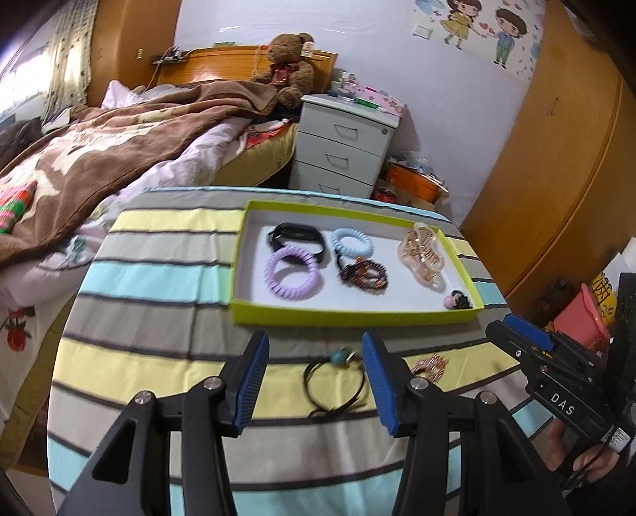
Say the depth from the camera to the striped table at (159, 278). Around 21.2 centimetres.
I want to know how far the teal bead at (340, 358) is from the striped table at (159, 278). Around 19.0 centimetres.
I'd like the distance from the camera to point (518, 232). Around 68.7 centimetres.
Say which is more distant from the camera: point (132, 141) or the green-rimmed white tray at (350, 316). Point (132, 141).
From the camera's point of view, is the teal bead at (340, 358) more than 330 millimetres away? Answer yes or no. No.
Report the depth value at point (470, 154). Around 106.9 centimetres.
